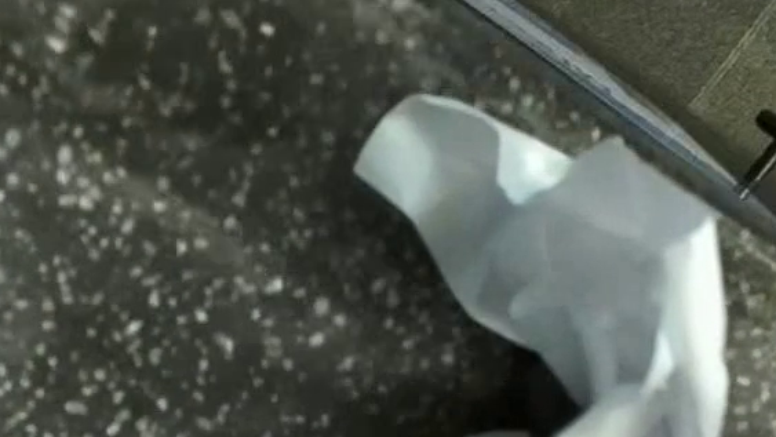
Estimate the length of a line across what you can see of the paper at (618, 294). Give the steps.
True size: about 3.2 cm
Opposite edges: (536, 352), (715, 227)
Size in the image = sqrt((715 - 536)^2 + (352 - 227)^2) = 218 px
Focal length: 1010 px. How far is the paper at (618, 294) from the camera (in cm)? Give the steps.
Depth = focal length * true size / size in the image = 1010 * 3.2 / 218 = 14.8 cm
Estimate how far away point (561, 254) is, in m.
0.144
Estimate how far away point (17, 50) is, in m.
0.151
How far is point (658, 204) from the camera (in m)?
0.139
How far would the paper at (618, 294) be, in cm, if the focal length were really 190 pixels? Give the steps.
Depth = focal length * true size / size in the image = 190 * 3.2 / 218 = 2.8 cm
